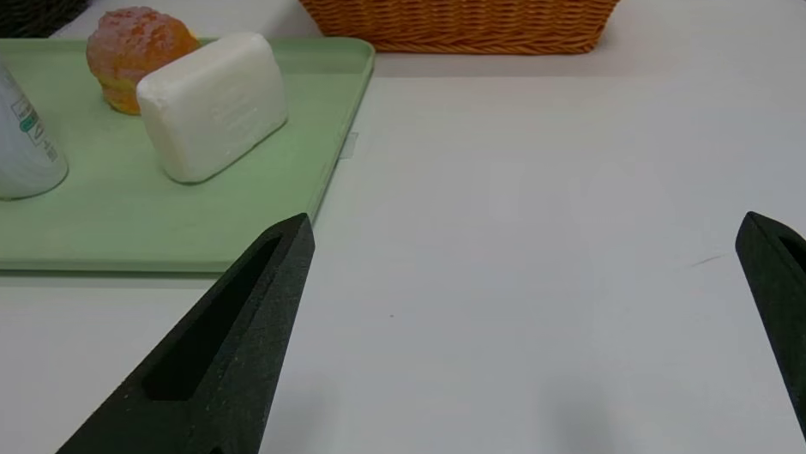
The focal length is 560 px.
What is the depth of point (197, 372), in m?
0.083
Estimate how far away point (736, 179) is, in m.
0.323
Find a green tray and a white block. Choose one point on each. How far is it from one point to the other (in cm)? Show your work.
Green tray: at (122, 220), depth ≈ 29.8 cm
White block: at (213, 104), depth ≈ 30.7 cm
Offset in the image plane ≈ 7.9 cm
Depth offset = 30.7 − 29.8 = 0.9 cm
Total distance = √(offset in the image plane² + depth offset²) = √(7.9² + 0.9²) = 8.0 cm
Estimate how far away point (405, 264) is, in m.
0.273
